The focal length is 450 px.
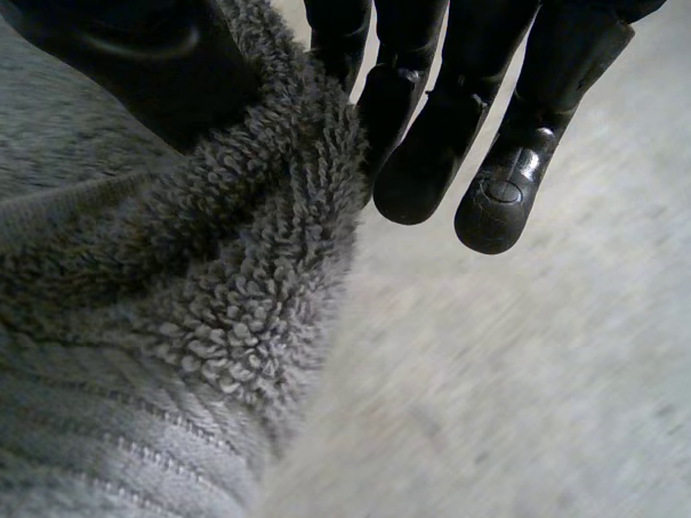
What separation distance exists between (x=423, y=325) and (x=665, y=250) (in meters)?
0.418

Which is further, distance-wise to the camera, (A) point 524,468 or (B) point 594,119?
(B) point 594,119

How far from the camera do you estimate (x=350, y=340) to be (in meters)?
0.554

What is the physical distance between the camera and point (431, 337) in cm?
57.1

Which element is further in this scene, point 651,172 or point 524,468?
point 651,172

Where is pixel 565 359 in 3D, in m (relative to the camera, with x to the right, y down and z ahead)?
(0.289, 0.132, 0.587)

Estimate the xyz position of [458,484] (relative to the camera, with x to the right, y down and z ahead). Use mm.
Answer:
(128, 255, 508)

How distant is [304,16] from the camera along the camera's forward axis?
756 mm

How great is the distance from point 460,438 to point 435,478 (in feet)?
0.177

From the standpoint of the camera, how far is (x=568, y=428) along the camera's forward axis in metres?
0.552

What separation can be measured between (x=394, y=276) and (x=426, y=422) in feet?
0.605

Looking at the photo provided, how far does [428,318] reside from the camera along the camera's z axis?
0.580 meters

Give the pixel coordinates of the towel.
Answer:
(158, 324)

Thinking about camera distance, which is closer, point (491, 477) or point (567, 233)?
point (491, 477)

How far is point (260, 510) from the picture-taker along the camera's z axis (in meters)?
0.470

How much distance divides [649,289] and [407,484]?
17.83 inches

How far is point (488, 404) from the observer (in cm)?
54.8

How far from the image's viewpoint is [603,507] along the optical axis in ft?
1.714
